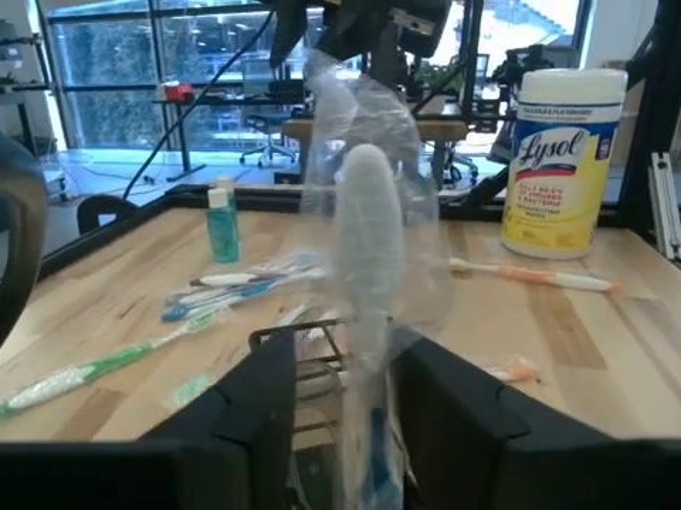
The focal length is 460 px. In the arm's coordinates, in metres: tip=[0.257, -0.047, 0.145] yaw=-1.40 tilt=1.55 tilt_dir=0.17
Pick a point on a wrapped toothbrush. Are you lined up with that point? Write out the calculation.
Wrapped toothbrush: pixel (368, 284)
Spot straight below the gripper: (347, 339)
Offset right in the image ≈ 0.003 m
Offset up in the image ≈ -0.005 m (measured parallel to the ground, though from here the point appears above the landing spot)
Image right, in the arm's axes = (cos(yaw), sin(yaw)) = (cos(-1.40), sin(-1.40)) = (0.170, -0.985)
Image up, in the arm's axes = (-sin(yaw), cos(yaw)) = (0.985, 0.170)
Move = offset right · image right + offset up · image up = 0.003 · (0.170, -0.985) + (-0.005) · (0.985, 0.170) = (-0.004, -0.004) m
Goal = tip + move = (0.257, -0.047) + (-0.004, -0.004) = (0.253, -0.051) m
Length of the move = √((-0.004)² + (-0.004)²) = 0.006 m
Lined up (within 0.02 m)? 0.006 < 0.02, so yes
